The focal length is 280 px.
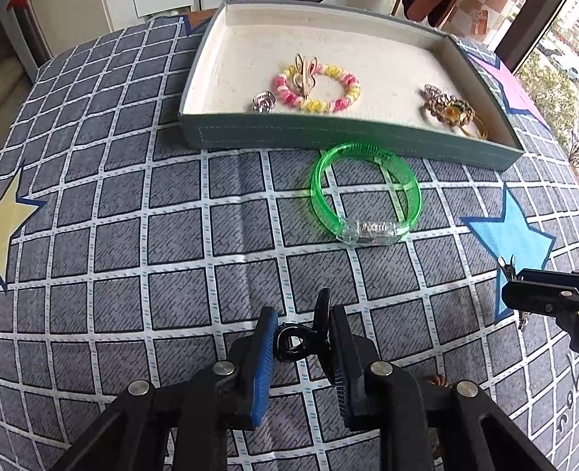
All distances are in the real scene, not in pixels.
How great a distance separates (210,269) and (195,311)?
1.03 inches

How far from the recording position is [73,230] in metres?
0.162

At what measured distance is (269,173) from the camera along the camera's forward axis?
18.8 centimetres

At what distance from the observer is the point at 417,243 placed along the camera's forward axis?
0.178 m

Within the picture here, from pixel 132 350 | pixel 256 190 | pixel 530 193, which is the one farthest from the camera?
pixel 530 193

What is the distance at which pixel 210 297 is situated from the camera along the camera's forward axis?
0.506ft

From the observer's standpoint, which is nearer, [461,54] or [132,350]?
[132,350]

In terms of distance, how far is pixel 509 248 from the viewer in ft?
0.603

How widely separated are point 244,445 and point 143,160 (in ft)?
0.658

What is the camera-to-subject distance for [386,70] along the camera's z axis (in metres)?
0.246

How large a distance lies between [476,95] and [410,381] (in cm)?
31.5

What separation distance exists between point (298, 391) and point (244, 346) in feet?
0.223

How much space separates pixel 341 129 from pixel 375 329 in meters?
0.129

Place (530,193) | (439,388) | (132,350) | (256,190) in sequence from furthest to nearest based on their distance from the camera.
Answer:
(530,193) → (256,190) → (132,350) → (439,388)

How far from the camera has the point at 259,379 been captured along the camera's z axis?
0.076 meters

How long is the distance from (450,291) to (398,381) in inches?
4.92

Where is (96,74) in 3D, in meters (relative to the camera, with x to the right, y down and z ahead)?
(-0.226, -0.187, 0.229)

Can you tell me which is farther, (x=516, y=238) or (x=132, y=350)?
(x=516, y=238)

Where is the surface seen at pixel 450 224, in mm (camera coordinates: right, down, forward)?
(120, -9, 186)

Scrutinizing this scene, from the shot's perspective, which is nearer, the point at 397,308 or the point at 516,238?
the point at 397,308

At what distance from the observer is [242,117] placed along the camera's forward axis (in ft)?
0.541

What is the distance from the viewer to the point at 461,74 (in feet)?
0.835

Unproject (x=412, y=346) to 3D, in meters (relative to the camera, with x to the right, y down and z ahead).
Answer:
(0.075, 0.068, 0.151)
